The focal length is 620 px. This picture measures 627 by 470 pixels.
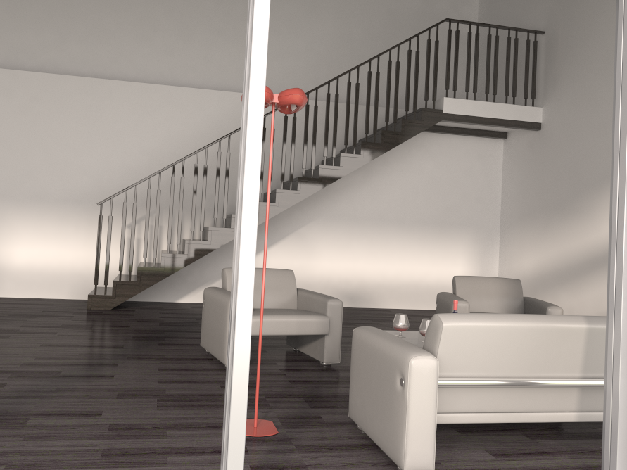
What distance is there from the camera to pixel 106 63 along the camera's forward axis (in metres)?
9.31

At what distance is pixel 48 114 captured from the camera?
8186 mm

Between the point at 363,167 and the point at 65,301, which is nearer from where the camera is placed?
the point at 65,301

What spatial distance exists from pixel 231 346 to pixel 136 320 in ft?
16.3

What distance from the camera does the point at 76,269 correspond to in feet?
27.3

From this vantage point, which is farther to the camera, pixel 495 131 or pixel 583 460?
pixel 495 131

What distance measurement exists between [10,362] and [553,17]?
26.1ft

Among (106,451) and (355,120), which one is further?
(355,120)

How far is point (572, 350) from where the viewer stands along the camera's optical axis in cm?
297

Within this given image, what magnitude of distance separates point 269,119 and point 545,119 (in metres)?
3.88

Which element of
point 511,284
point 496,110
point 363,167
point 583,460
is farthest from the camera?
point 363,167

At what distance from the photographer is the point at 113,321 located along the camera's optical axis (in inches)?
260

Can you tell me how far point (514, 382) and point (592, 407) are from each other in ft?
1.64

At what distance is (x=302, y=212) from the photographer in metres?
9.03

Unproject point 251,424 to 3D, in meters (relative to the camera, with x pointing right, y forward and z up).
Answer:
(-0.33, 3.35, -1.00)

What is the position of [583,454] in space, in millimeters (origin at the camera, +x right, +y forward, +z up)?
(1365, 3243, -1106)

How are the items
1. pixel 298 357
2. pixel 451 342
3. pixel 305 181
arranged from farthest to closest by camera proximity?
pixel 305 181
pixel 298 357
pixel 451 342

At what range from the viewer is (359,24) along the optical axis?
10252mm

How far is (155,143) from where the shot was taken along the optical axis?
28.0 feet

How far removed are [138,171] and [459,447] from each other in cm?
642

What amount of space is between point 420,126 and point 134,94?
3940 millimetres

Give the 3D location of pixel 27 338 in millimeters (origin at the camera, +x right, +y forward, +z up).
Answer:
(-2496, 5421, -897)

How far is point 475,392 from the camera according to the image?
9.60 ft
